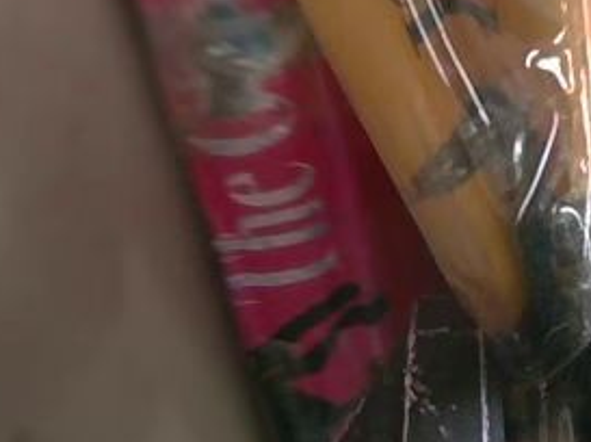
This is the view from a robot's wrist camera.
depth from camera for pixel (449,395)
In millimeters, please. About 68 mm.
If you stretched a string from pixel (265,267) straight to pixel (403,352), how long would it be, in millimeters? Best guess: 40 mm.
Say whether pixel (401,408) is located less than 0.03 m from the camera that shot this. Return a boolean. False
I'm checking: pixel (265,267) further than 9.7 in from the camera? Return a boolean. False
